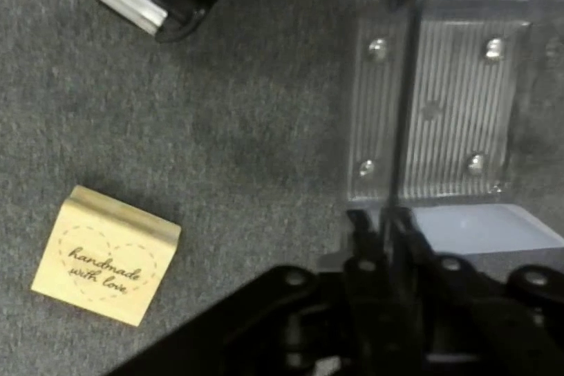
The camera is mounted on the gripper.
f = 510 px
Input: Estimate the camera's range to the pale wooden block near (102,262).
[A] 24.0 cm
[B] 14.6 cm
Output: A
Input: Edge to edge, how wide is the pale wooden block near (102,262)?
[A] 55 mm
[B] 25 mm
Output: A
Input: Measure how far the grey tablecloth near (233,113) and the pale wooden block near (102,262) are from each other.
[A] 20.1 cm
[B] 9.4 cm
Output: B
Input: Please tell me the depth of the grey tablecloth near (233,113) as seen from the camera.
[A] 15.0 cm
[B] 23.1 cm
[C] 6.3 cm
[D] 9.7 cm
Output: B
